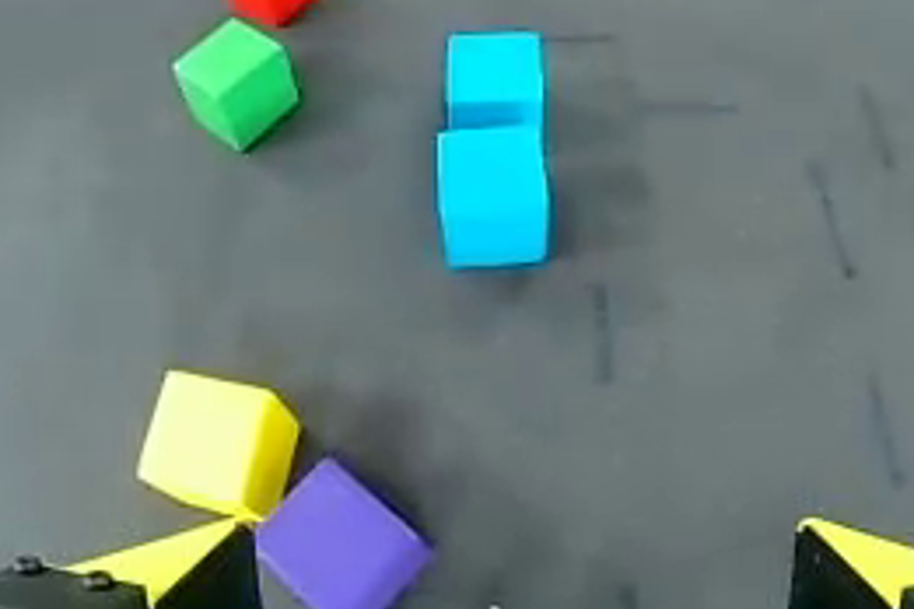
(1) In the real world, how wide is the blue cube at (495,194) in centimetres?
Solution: 3.0 centimetres
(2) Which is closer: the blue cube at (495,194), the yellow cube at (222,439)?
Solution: The yellow cube
